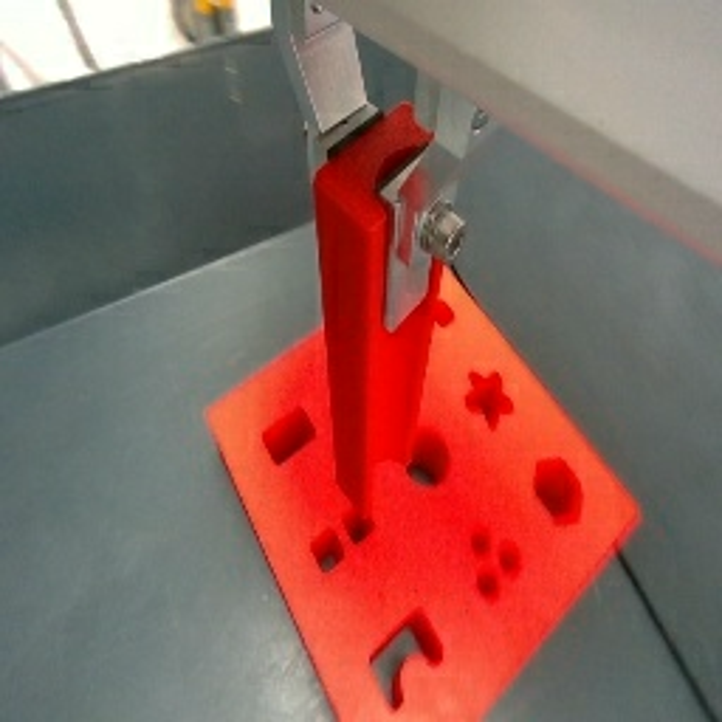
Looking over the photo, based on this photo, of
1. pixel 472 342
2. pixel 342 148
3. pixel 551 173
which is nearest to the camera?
pixel 342 148

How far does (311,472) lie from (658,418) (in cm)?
26.4

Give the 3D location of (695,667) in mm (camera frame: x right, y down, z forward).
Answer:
(238, 160, 304)

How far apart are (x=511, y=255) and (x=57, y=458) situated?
426 mm

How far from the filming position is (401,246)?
0.440 feet

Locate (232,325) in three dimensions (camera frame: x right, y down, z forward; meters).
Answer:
(-0.117, -0.026, 0.428)

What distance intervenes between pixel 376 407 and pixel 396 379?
0.01 meters

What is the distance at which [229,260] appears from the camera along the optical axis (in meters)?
0.46

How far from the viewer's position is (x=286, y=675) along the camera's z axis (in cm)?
30.4

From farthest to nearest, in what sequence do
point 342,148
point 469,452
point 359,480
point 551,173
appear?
1. point 551,173
2. point 469,452
3. point 359,480
4. point 342,148

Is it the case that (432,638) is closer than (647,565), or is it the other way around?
(432,638)

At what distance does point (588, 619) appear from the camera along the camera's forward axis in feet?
1.07

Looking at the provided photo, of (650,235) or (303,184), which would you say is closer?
(650,235)

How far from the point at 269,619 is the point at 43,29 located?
427 mm

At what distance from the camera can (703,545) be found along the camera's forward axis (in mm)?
306

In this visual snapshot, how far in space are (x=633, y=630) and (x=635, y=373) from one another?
14.5 centimetres

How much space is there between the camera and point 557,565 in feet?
0.96

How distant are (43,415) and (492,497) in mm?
377

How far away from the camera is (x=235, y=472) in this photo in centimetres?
31.3

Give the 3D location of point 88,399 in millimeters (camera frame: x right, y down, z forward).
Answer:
(-235, 26, 389)

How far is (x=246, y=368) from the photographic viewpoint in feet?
1.34

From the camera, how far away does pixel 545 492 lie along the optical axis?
34.5cm

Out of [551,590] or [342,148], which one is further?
[551,590]
